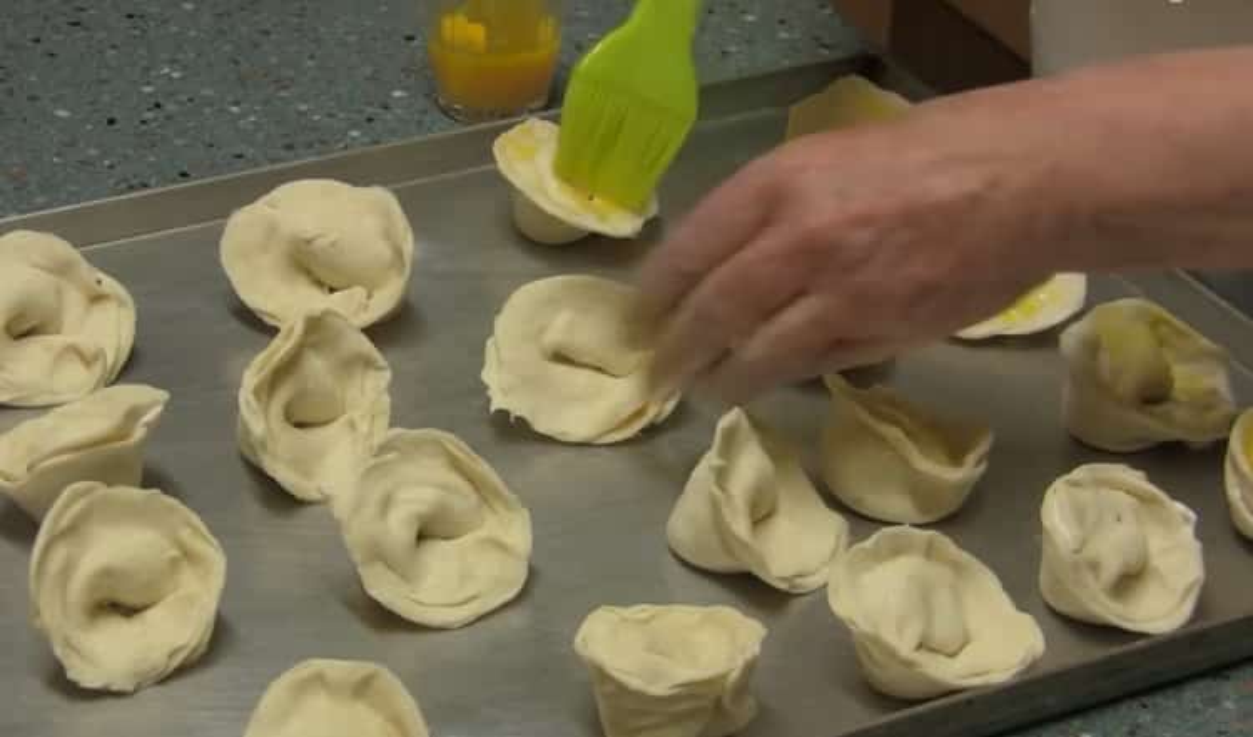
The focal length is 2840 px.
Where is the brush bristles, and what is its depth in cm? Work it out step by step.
Position in the image: (617, 142)
Endpoints: (562, 114), (667, 167)
Apparent size = √((667 − 562)² + (167 − 114)²) = 118 px
Actual size ≈ 4.3 cm
Depth = focal length × actual size / apparent size = 2840 × 4.3 / 118 = 103.5 cm
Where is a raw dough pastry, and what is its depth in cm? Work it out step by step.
Position in the image: (929, 615)
Endpoints: (836, 567), (1028, 665)
Apparent size = √((1028 − 836)² + (665 − 567)²) = 216 px
Actual size ≈ 6.7 cm
Depth = focal length × actual size / apparent size = 2840 × 6.7 / 216 = 88.1 cm
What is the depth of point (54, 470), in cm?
90.4
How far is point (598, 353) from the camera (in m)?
0.990
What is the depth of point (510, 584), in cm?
90.9
